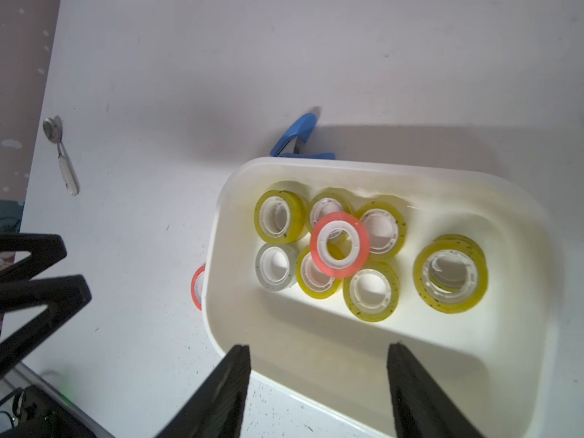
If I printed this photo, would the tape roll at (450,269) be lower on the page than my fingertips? no
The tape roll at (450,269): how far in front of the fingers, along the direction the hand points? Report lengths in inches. 3.6 in
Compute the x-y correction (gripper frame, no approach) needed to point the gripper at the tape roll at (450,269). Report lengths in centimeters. right 10.4 cm, then down 3.2 cm
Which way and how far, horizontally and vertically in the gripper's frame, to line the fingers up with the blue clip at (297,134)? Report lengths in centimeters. left 2.1 cm, then up 4.6 cm
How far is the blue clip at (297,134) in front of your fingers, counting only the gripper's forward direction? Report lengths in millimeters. 198 mm
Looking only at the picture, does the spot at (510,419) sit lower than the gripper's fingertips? yes
